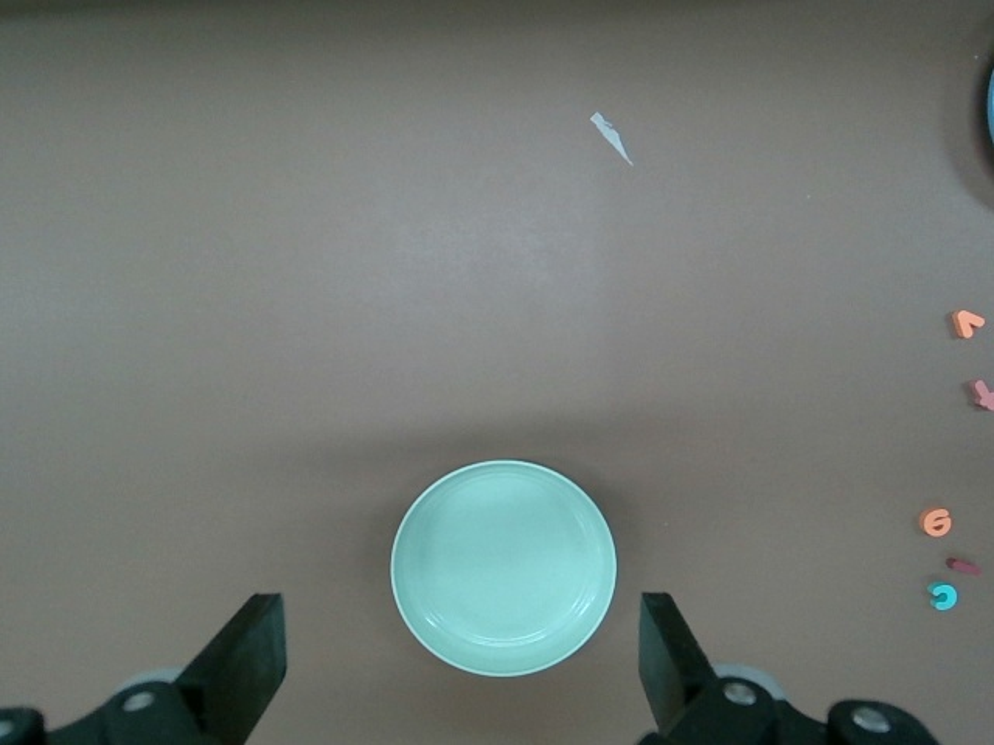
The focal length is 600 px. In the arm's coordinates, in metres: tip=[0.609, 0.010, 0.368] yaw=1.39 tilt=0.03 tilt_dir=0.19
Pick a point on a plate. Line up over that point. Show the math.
Plate: at (502, 562)
Spot straight below the gripper: (486, 400)
Error right in the image: about 0.013 m
Error up in the image: about -0.147 m
Image right, in the arm's axes = (cos(yaw), sin(yaw)) = (cos(1.39), sin(1.39)) = (0.180, 0.984)
Image up, in the arm's axes = (-sin(yaw), cos(yaw)) = (-0.984, 0.180)
Move = error right * image right + error up * image up = 0.013 * (0.180, 0.984) + (-0.147) * (-0.984, 0.180) = (0.147, -0.014) m
Goal = tip + move = (0.609, 0.010) + (0.147, -0.014) = (0.756, -0.004) m
Distance to move = sqrt(0.147^2 + (-0.014)^2) = 0.148 m
Lined up before the move (within 0.02 m)? 0.148 >= 0.02, so no
